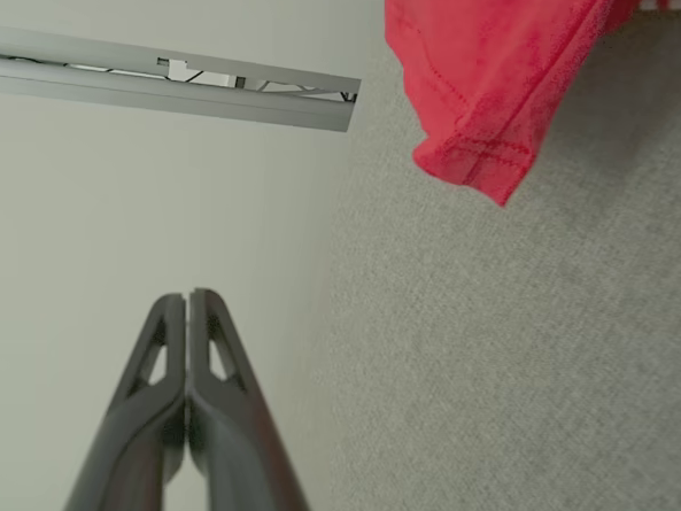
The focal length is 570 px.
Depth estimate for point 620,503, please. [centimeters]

roughly 18.3 centimeters

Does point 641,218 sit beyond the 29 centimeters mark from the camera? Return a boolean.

false

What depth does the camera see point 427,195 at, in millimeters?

roughly 294 millimeters

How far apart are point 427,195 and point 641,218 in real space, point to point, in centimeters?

roughly 11.8 centimeters

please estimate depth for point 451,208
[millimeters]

roughly 273 millimeters

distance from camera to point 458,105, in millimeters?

roughly 170 millimeters

